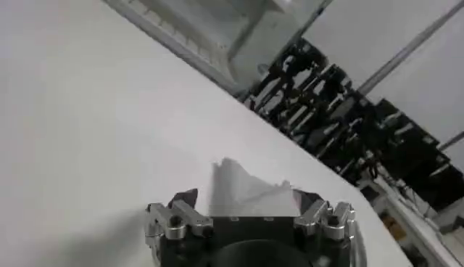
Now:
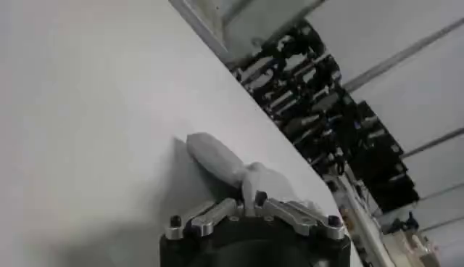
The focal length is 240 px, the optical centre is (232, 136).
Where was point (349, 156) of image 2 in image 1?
[380, 157]
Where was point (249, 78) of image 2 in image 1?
[262, 102]
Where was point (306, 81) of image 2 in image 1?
[317, 93]
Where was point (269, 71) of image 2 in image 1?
[279, 92]
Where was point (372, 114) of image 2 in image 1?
[395, 111]
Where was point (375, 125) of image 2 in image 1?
[401, 121]
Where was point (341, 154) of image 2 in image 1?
[371, 156]
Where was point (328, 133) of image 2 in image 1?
[353, 137]
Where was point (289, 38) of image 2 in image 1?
[292, 57]
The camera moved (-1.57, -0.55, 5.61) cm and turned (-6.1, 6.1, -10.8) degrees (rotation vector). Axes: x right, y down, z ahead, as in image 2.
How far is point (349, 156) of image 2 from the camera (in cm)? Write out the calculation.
In image 1: (380, 157)
Lens distortion: small
Without the rotation = (380, 157) rotated by (6.1, -6.1, 10.8) degrees = (342, 154)
Parallax in x = 342 − 349 = -7 px, too small to triangulate
Depth by eye ≈ 180.6 cm
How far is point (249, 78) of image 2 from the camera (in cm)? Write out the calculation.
In image 1: (262, 102)
Lens distortion: small
Without the rotation = (262, 102) rotated by (6.1, -6.1, 10.8) degrees = (245, 80)
Parallax in x = 245 − 249 = -4 px, too small to triangulate
Depth by eye ≈ 110.5 cm
